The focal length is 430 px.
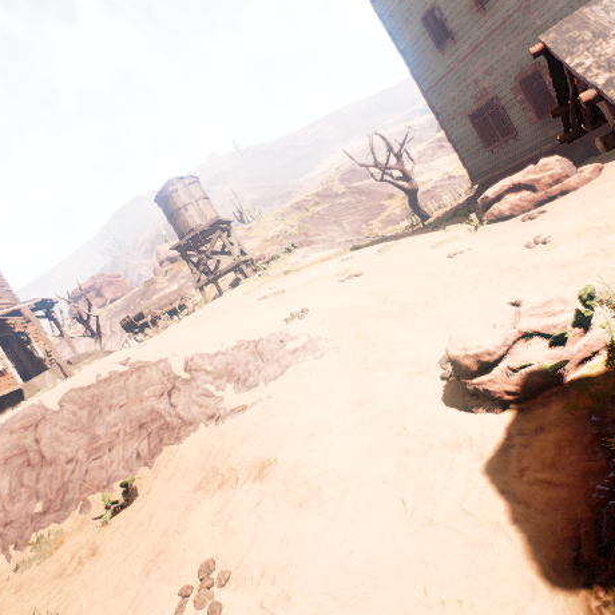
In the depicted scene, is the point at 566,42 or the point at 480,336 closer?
the point at 566,42

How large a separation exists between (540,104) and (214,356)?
12.6m

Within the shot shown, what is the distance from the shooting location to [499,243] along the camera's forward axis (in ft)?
30.1

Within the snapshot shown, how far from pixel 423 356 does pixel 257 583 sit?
344 centimetres

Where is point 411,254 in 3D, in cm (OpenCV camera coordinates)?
(302, -158, 1235)

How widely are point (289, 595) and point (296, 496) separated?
4.27 ft

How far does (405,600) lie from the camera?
8.72 feet

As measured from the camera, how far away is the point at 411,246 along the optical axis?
44.5ft

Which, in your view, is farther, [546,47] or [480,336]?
[480,336]

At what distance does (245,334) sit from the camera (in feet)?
32.9

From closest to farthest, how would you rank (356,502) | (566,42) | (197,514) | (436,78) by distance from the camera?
(566,42) → (356,502) → (197,514) → (436,78)

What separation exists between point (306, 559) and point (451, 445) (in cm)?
149

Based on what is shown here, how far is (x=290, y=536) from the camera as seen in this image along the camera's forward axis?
3.91 meters

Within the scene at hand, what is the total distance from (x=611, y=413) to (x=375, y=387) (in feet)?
10.4

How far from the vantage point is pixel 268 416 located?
7500 millimetres

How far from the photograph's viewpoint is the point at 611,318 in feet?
11.7

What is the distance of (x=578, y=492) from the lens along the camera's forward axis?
8.66 ft

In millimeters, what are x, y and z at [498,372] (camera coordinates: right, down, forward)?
(1666, 550, 3788)

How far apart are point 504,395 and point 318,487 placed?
198 centimetres

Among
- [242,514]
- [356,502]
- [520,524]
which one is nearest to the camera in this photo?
[520,524]

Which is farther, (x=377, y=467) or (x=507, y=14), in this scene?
(x=507, y=14)

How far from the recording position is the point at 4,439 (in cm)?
958

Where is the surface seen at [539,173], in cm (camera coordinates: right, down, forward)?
(629, -367, 1133)
